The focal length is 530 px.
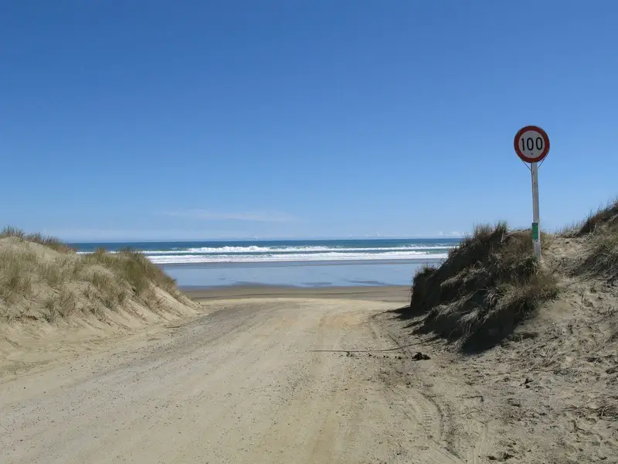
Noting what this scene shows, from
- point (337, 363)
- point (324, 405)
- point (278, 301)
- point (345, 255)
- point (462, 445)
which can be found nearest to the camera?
point (462, 445)

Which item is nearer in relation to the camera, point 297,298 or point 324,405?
point 324,405

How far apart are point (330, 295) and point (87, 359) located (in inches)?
706

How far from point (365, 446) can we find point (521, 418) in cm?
165

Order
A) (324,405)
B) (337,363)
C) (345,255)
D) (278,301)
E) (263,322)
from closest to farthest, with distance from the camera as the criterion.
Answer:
(324,405), (337,363), (263,322), (278,301), (345,255)

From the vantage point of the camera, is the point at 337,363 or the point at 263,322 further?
the point at 263,322

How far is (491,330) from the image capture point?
8.45 m

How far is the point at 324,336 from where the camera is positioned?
11.2 metres

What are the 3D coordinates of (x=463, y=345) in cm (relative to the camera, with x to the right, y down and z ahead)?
(253, 186, 872)

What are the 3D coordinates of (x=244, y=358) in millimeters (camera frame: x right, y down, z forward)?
(-1086, 2127, 8953)

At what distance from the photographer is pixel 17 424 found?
5.66 m

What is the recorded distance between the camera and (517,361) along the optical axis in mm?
7082

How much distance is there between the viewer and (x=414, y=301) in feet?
49.3

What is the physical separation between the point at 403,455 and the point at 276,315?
1073cm

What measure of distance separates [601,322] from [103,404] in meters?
6.44

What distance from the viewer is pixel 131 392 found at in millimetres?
6855

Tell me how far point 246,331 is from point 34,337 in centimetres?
430

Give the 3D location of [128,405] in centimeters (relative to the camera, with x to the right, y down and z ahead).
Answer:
(-212, 204, 626)

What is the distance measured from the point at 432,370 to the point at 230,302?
54.3ft

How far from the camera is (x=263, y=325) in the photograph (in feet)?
43.0

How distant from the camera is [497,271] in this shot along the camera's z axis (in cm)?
1035

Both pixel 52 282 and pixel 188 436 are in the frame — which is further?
pixel 52 282

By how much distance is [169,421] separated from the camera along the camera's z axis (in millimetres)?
5680
